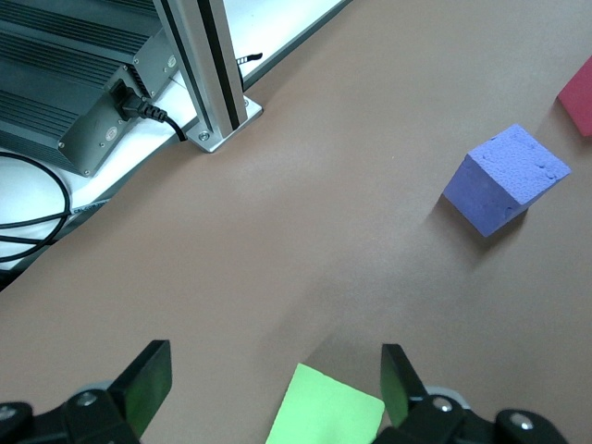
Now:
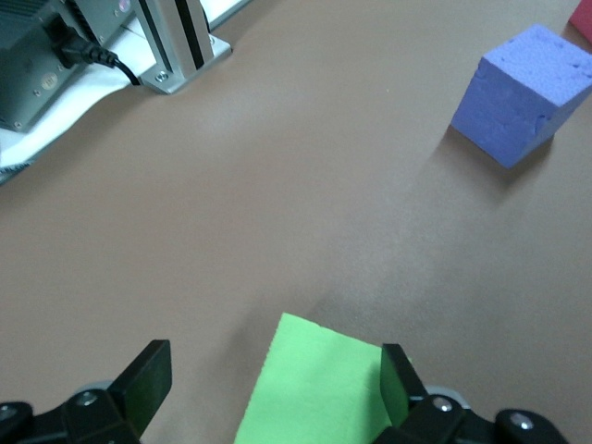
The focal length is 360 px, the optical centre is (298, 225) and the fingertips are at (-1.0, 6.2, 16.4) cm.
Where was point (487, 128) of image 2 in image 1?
[470, 204]
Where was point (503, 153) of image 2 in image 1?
[482, 225]
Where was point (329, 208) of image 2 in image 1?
[337, 263]
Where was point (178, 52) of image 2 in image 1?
[217, 112]
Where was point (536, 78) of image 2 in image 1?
[508, 176]
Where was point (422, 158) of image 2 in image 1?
[415, 224]
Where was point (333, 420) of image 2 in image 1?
out of view
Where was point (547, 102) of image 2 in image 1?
[513, 199]
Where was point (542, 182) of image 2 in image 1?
[511, 251]
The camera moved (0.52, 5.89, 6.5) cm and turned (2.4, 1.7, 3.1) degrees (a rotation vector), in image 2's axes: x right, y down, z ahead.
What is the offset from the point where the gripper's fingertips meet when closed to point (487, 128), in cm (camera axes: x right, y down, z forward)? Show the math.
In image 1: (470, 204)
Lens distortion: small
With the camera's turn undone = (470, 204) rotated by (-2.4, -1.7, -3.1) degrees = (456, 210)
Disparity in y = 210 - 128 = 82 px
Pixels from centre = 210 - 225 = -15 px
Depth = (focal length · move down - pixels from centre · move ahead) / disparity = (360 · 5.89 - (-15) · 6.5) / 82 = (2120.4 - (-97.5)) / 82 = 2217.9 / 82 = 27.0 cm
Right of the camera ≈ 14.3 cm
Down from the camera ≈ -7.5 cm
Offset = (right, down, depth) - fingertips = (14.3, -7.5, 27.0) - (-1.0, 6.2, 16.4) = (15.3, -13.7, 10.6) cm
Between the fingers? no
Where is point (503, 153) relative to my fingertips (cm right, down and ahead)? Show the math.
In image 1: (482, 225)
Lens distortion: small
With the camera's turn undone = (482, 225) rotated by (-2.4, -1.7, -3.1) degrees = (469, 230)
Disparity in y = 230 - 153 = 77 px
Pixels from centre = 230 - 225 = 5 px
Depth = (focal length · move down - pixels from centre · move ahead) / disparity = (360 · 5.89 - 5 · 6.5) / 77 = (2120.4 - 32.5) / 77 = 2087.9 / 77 = 27.1 cm
Right of the camera ≈ 15.6 cm
Down from the camera ≈ -5.6 cm
Offset = (right, down, depth) - fingertips = (15.6, -5.6, 27.1) - (-1.0, 6.2, 16.4) = (16.6, -11.8, 10.7) cm
Between the fingers? no
